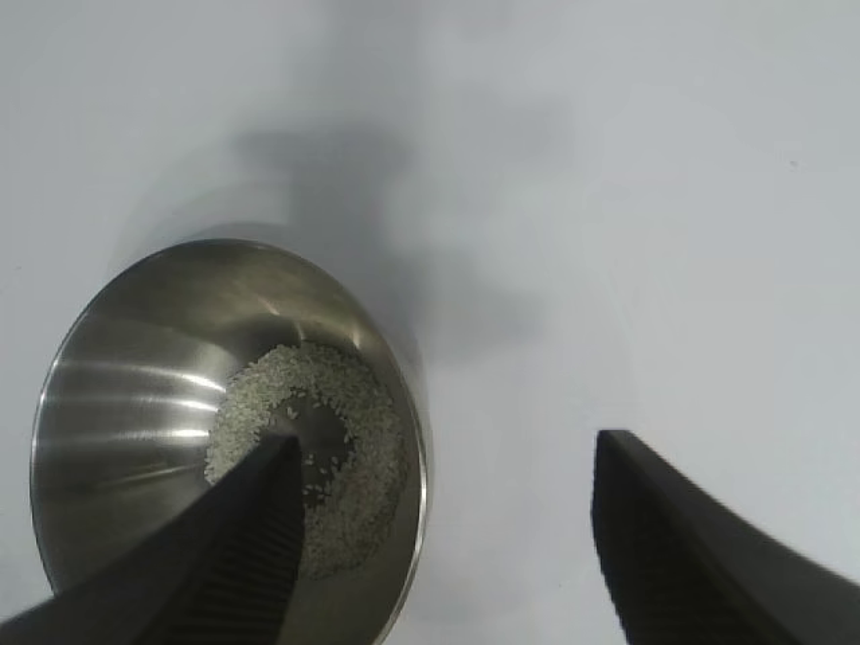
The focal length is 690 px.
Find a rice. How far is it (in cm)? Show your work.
Location: (336, 472)
Edges: (239, 372), (389, 528)
Size in pixels = sqrt((389 - 239)^2 + (528 - 372)^2) = 216 px
Real size: about 8.5 cm
Depth = focal length * real size / size in pixels = 690 * 8.5 / 216 = 27.2 cm
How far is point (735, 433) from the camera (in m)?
0.226
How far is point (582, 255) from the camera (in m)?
0.247
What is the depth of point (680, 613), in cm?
8.5
